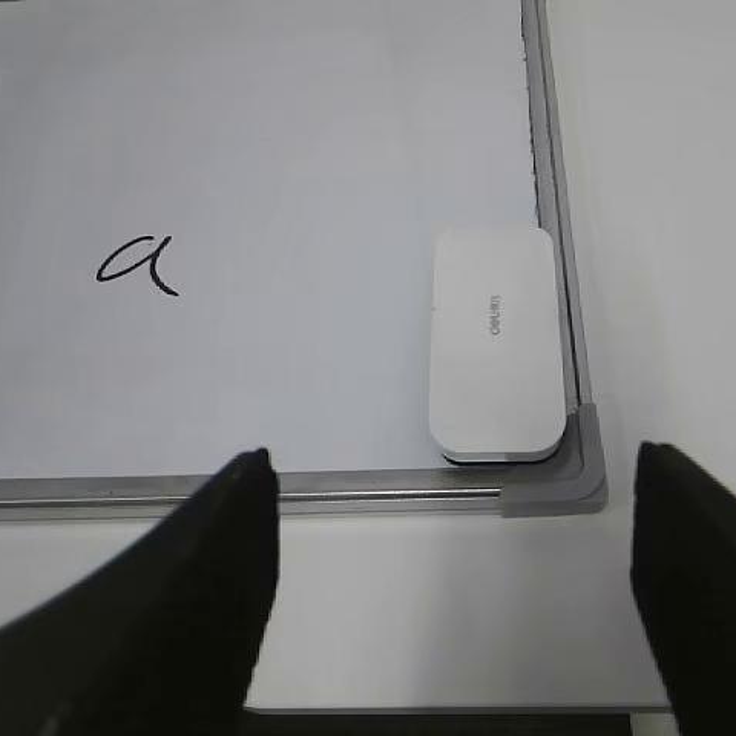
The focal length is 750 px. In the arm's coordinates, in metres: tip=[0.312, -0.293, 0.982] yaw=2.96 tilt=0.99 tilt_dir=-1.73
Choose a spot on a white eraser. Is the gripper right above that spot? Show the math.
White eraser: at (494, 342)
Where the gripper would land: (467, 689)
Offset right in the picture ≈ 0.017 m
Offset up in the picture ≈ 0.143 m
Picture right, in the arm's axes = (cos(yaw), sin(yaw)) = (cos(2.96), sin(2.96)) = (-0.984, 0.181)
Picture up, in the arm's axes = (-sin(yaw), cos(yaw)) = (-0.181, -0.984)
Move = offset right × picture right + offset up × picture up = 0.017 × (-0.984, 0.181) + 0.143 × (-0.181, -0.984) = (-0.043, -0.138) m
Goal = tip + move = (0.312, -0.293) + (-0.043, -0.138) = (0.269, -0.431) m
Length of the move = √((-0.043)² + (-0.138)²) = 0.145 m
Lined up (within 0.02 m)? 0.145 ≥ 0.02, so no
